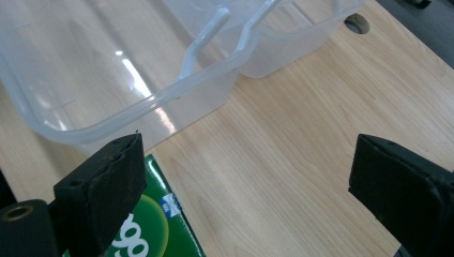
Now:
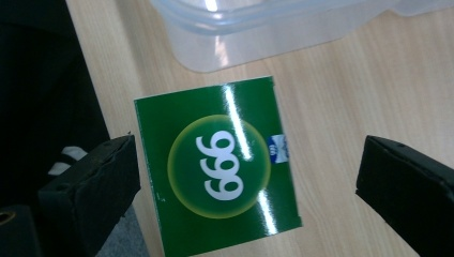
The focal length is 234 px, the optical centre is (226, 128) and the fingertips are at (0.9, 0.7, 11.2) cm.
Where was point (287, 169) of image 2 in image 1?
[182, 220]
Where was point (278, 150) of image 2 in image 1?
[171, 206]
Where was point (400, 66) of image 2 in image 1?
[276, 109]
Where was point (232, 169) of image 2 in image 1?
[136, 234]
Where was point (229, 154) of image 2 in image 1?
[131, 223]
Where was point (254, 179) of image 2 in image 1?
[156, 237]
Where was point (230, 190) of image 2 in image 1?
[138, 252]
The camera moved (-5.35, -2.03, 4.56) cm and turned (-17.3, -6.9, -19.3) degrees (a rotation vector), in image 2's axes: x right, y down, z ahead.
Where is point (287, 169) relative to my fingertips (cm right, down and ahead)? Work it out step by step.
Match in image 1: (182, 220)
Lens distortion: small
With the camera's turn undone = (182, 220) rotated by (17.3, 6.9, 19.3) degrees = (198, 132)
Disparity in x = 198 - 287 = -89 px
Pixels from centre = 198 - 226 = -28 px
Depth = (focal length * move right - pixels from centre * move ahead) / disparity = (234 * (-5.35) - (-28) * 4.56) / (-89) = (-1251.9 - (-127.68)) / (-89) = -1124.22 / (-89) = 12.6 cm
Right of the camera = (x - centre x) * depth / focal length = (287 - 226) * 12.6 / 234 = 3.3 cm
Down from the camera = (y - centre y) * depth / focal length = (169 - 128) * 12.6 / 234 = 2.2 cm
From the fingertips = (right, down, depth) - fingertips = (3.3, 2.2, 12.6) - (0.9, 0.7, 11.2) = (2.4, 1.5, 1.4) cm
Is that point where the fingertips would close? no
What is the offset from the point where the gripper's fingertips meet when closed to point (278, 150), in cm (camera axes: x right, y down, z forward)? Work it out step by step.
Match in image 1: (171, 206)
Lens distortion: small
With the camera's turn undone = (171, 206) rotated by (17.3, 6.9, 19.3) degrees = (192, 117)
Disparity in x = 192 - 278 = -86 px
Pixels from centre = 192 - 226 = -34 px
Depth = (focal length * move right - pixels from centre * move ahead) / disparity = (234 * (-5.35) - (-34) * 4.56) / (-86) = (-1251.9 - (-155.04)) / (-86) = -1096.86 / (-86) = 12.8 cm
Right of the camera = (x - centre x) * depth / focal length = (278 - 226) * 12.8 / 234 = 2.8 cm
Down from the camera = (y - centre y) * depth / focal length = (150 - 128) * 12.8 / 234 = 1.2 cm
From the fingertips = (right, down, depth) - fingertips = (2.8, 1.2, 12.8) - (0.9, 0.7, 11.2) = (1.9, 0.5, 1.6) cm
Is that point where the fingertips would close? maybe
